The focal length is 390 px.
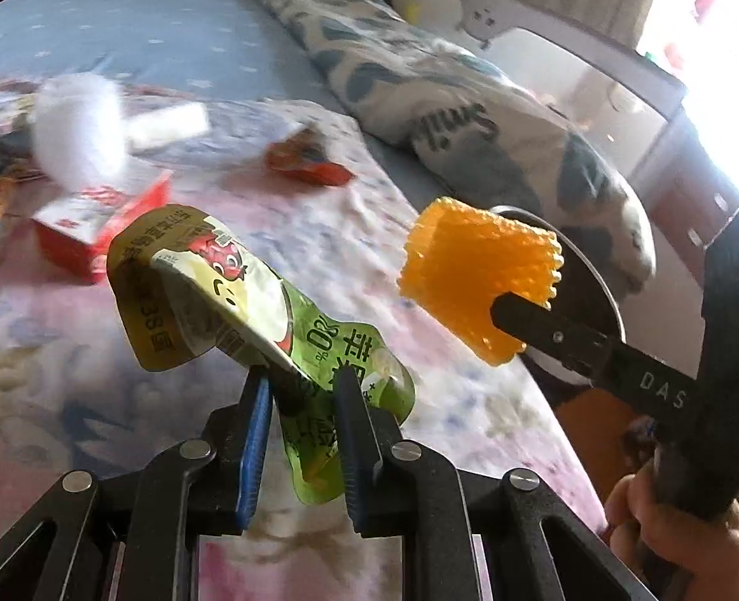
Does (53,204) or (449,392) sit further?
(449,392)

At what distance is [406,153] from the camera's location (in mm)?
616

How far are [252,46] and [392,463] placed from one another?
103.5cm

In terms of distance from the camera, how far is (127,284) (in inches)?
3.86

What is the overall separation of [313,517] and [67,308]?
6.45 inches

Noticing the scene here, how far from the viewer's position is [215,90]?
56.6 cm

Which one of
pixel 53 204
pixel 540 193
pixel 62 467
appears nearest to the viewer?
pixel 62 467

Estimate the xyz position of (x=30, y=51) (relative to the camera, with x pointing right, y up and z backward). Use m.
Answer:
(-0.674, 0.517, -0.452)

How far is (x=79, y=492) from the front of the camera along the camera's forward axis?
53 mm

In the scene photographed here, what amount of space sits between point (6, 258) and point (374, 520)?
0.789 ft

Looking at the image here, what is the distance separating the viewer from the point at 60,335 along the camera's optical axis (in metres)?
0.15

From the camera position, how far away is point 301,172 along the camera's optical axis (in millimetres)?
310

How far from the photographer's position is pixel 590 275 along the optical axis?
0.42 metres

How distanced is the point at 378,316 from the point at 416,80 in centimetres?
50.3

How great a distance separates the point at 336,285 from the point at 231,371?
96 mm

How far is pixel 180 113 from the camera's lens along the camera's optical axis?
0.24 metres

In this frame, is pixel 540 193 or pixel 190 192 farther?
pixel 540 193

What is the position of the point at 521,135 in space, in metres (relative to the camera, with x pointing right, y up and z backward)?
(0.236, 0.238, -0.521)

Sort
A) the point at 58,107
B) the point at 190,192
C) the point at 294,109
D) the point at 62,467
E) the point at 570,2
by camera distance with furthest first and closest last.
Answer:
the point at 570,2 → the point at 294,109 → the point at 190,192 → the point at 58,107 → the point at 62,467

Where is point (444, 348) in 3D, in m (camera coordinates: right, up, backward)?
(0.051, -0.032, -0.259)

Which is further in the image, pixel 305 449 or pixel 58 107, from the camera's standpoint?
pixel 58 107

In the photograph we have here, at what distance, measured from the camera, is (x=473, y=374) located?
0.831 feet

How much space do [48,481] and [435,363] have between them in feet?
0.73
